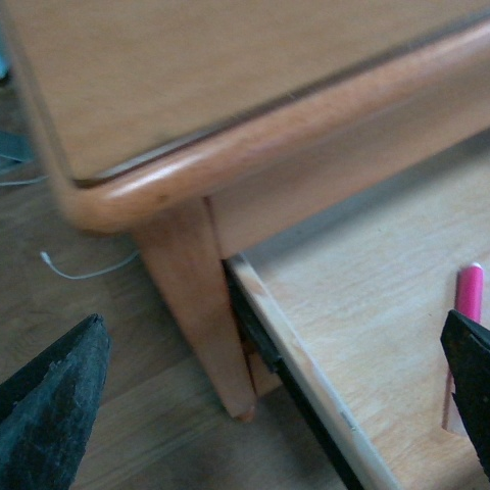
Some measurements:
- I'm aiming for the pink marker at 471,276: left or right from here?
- right
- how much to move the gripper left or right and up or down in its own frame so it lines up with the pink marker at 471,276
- right by 7.2 in, then down by 4.2 in
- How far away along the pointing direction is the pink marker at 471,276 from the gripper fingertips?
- 7.5 in
